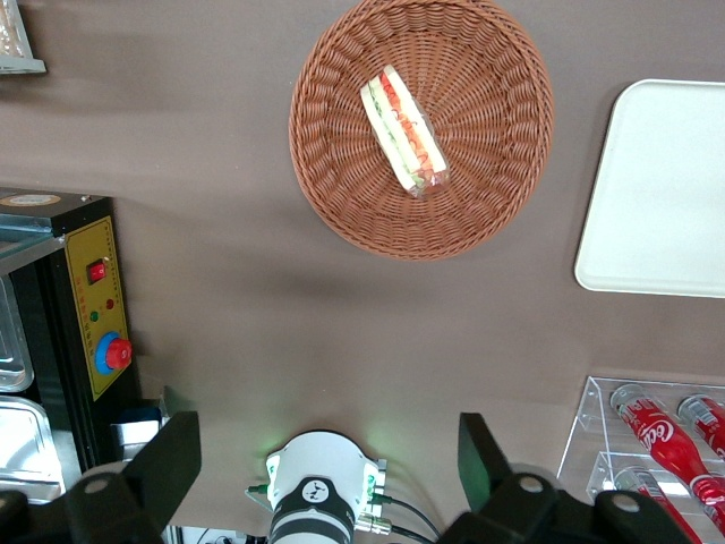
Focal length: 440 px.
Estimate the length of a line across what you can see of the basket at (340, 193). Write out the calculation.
Physical span ≈ 29.0 cm
Opposite edges: (289, 130), (552, 130)
Span in pixels = 552 - 289 = 263 px
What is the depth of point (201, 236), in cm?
60.2
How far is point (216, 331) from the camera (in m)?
0.66
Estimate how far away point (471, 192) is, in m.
0.55
